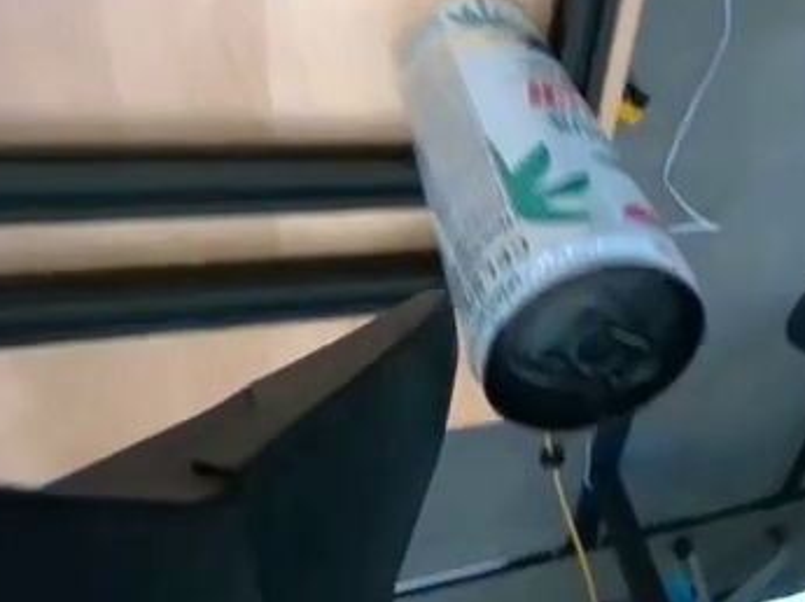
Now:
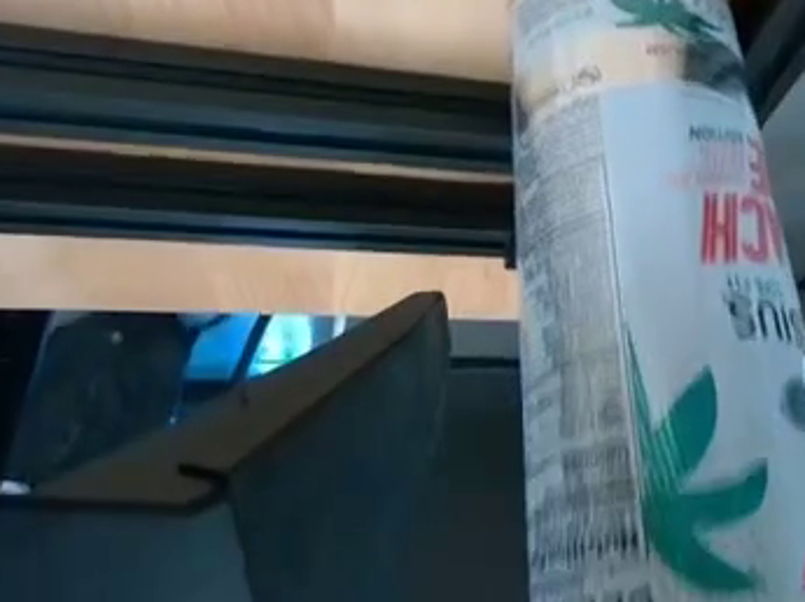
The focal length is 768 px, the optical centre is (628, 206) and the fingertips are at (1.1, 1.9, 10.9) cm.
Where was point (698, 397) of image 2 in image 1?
[537, 152]
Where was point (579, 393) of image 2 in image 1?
[463, 181]
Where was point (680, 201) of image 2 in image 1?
[513, 86]
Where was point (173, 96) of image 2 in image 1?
[157, 167]
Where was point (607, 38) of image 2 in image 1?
[455, 36]
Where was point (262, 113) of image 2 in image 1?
[226, 178]
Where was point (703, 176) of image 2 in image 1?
[527, 77]
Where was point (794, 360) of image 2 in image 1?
[599, 145]
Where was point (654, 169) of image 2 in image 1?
[494, 76]
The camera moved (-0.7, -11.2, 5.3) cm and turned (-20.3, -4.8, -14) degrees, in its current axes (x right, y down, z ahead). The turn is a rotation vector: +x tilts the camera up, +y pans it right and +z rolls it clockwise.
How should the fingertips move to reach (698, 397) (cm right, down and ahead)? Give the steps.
Match in image 1: (537, 152)
Lens distortion: small
With the camera's turn undone = (537, 152) rotated by (20.3, 4.8, 14) degrees = (649, -152)
Parallax in y = -152 − 397 = -549 px
Pixels from centre = -152 − 206 = -358 px
Depth = (focal length × move down − pixels from centre × move ahead) ÷ parallax = (768 × (-11.2) − (-358) × 5.3) ÷ (-549) = (-8601.6 − (-1897.4)) ÷ (-549) = -6704.2 ÷ (-549) = 12.2 cm
Right of the camera = (x − centre x) × depth ÷ focal length = (698 − 628) × 12.2 ÷ 768 = 1.1 cm
Down from the camera = (y − centre y) × depth ÷ focal length = (397 − 206) × 12.2 ÷ 768 = 3.0 cm
Offset = (right, down, depth) − fingertips = (1.1, 3.0, 12.2) − (1.1, 1.9, 10.9) = (0.0, 1.1, 1.3) cm
Would the fingertips close on that exact spot? maybe
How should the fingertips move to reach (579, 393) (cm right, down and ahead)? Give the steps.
Match in image 1: (463, 181)
Lens distortion: small
With the camera's turn undone = (463, 181) rotated by (20.3, 4.8, 14) degrees = (565, -137)
Parallax in y = -137 − 393 = -530 px
Pixels from centre = -137 − 206 = -343 px
Depth = (focal length × move down − pixels from centre × move ahead) ÷ parallax = (768 × (-11.2) − (-343) × 5.3) ÷ (-530) = (-8601.6 − (-1817.9)) ÷ (-530) = -6783.7 ÷ (-530) = 12.8 cm
Right of the camera = (x − centre x) × depth ÷ focal length = (579 − 628) × 12.8 ÷ 768 = -0.8 cm
Down from the camera = (y − centre y) × depth ÷ focal length = (393 − 206) × 12.8 ÷ 768 = 3.1 cm
Offset = (right, down, depth) − fingertips = (-0.8, 3.1, 12.8) − (1.1, 1.9, 10.9) = (-1.9, 1.2, 1.9) cm
Would the fingertips close on that exact spot? no
